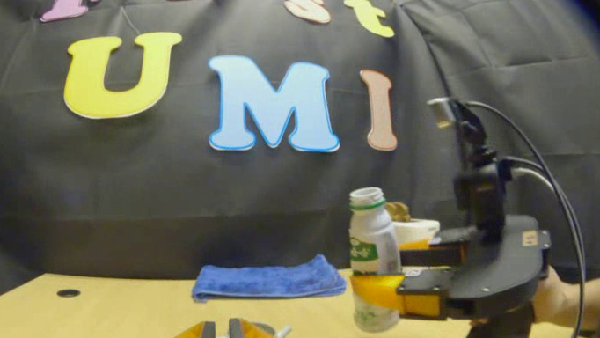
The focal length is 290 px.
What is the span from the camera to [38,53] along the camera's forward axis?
518 millimetres

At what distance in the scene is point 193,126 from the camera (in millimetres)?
686

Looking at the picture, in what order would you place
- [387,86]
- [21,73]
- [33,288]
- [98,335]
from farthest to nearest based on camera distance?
1. [387,86]
2. [21,73]
3. [33,288]
4. [98,335]

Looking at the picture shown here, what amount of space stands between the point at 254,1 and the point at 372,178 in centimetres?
79.9

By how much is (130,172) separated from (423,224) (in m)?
0.744

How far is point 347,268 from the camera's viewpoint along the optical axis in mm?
820

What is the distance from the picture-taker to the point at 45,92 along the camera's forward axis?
1.709ft

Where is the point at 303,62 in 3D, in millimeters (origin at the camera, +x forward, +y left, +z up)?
(855, -34, 385)

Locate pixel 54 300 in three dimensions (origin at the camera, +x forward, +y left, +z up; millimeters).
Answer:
(357, 498, -315)

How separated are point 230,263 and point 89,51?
82.7cm

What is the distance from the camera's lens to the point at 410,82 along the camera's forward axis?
1028 millimetres

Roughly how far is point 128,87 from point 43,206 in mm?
438

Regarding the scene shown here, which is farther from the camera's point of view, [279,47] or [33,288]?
[279,47]

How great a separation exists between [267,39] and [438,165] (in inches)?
30.80

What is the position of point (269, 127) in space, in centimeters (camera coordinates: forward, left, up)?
(76.3, 7.9, 13.0)

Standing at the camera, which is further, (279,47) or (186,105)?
(279,47)

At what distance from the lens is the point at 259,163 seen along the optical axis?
2.415 feet

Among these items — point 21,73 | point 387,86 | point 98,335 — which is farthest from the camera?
point 387,86

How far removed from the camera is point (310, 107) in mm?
823

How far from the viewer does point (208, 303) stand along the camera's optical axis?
0.505 m

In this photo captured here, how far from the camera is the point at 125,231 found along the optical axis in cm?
58.6

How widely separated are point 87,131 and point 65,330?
0.555m

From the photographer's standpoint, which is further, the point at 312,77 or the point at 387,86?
the point at 387,86
